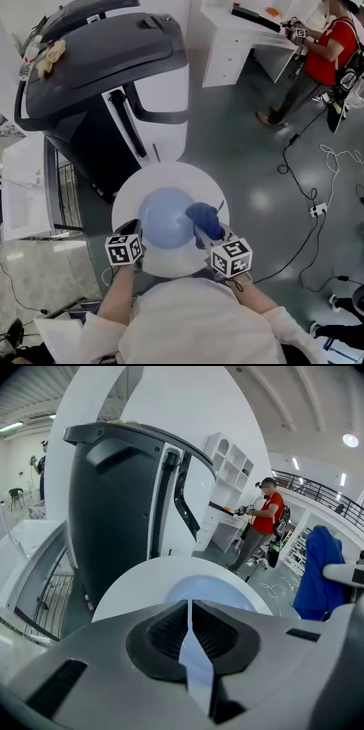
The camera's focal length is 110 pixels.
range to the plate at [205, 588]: 10.5 in.
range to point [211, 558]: 70.9 in.
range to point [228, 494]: 76.3 in.
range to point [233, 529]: 76.7 in.
